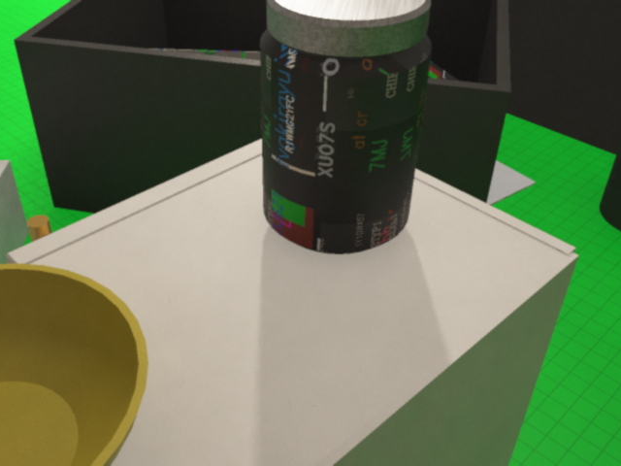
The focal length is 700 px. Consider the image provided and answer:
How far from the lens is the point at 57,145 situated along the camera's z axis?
2.049 feet

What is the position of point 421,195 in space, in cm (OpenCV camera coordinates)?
(5.6, -1.9, 35.7)

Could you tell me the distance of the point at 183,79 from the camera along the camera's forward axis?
1.828 feet

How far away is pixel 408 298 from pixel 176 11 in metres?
0.649

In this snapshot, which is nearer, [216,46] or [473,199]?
[473,199]

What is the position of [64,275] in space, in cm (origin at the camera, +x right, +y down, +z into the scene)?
(-8.8, 1.5, 24.4)

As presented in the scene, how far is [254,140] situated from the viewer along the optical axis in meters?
0.577

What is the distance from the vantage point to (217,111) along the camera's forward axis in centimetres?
56.8

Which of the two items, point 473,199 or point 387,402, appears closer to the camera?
point 387,402

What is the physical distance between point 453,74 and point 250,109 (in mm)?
340

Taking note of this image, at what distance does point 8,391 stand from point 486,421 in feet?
0.714

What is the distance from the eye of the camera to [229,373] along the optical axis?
0.259 m

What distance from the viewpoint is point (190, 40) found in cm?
85.5

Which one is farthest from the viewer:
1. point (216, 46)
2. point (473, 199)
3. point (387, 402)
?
point (216, 46)

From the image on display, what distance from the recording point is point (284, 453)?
232 millimetres

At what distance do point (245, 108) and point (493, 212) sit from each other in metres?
0.274

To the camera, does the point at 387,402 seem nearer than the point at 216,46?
Yes

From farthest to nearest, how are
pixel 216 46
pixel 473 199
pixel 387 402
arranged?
pixel 216 46
pixel 473 199
pixel 387 402

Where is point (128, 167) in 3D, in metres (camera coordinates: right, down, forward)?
(-0.164, -0.059, 0.622)

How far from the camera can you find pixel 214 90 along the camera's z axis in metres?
0.557

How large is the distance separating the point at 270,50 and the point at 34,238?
16.6 centimetres

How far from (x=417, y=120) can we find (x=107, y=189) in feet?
1.393

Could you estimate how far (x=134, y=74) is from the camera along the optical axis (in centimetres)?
56.4
